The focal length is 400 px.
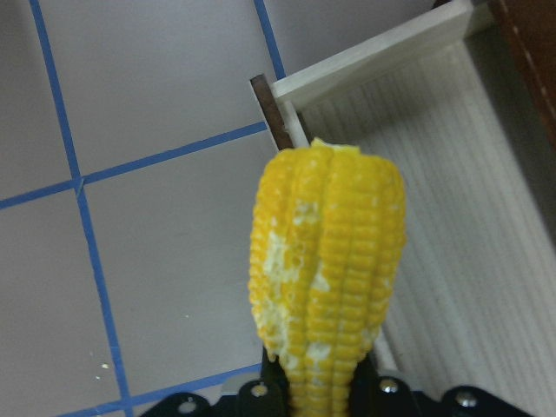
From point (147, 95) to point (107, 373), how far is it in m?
0.298

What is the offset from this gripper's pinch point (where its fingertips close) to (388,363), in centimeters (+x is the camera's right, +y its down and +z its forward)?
(5.8, 4.2, 10.0)

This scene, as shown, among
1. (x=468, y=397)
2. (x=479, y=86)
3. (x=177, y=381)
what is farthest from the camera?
(x=177, y=381)

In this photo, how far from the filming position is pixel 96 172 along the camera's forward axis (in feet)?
1.431

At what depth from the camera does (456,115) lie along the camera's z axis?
29.6 centimetres

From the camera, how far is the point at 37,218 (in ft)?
1.431

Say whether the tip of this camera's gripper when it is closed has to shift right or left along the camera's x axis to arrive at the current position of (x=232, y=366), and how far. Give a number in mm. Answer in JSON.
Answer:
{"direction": "left", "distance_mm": 62}

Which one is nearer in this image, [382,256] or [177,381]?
[382,256]

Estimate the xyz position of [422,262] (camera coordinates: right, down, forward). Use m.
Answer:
(0.105, 0.039, 0.298)

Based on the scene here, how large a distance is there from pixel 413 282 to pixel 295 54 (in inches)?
10.64

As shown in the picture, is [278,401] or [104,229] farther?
[104,229]

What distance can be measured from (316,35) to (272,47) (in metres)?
0.049

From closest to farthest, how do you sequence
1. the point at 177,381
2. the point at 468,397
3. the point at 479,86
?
the point at 468,397
the point at 479,86
the point at 177,381

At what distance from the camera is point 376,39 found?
0.816ft

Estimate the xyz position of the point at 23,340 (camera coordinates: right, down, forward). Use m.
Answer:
(-0.273, 0.138, 0.427)

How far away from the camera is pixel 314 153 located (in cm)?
11.9

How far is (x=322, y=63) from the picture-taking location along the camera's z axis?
253mm

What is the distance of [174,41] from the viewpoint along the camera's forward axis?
0.441 m

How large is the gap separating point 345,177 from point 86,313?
0.402 meters

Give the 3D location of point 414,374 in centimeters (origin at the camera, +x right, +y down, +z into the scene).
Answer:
(9.9, 12.1, 29.6)

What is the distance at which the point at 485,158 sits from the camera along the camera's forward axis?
0.965ft

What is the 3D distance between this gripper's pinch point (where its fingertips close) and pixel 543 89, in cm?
17.7

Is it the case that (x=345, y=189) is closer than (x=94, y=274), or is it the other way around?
(x=345, y=189)

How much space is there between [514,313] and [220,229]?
273mm

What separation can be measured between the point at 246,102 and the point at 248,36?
0.072 m

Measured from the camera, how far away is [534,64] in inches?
8.12

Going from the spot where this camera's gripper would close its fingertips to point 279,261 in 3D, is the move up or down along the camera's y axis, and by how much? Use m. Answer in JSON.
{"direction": "up", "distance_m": 0.043}
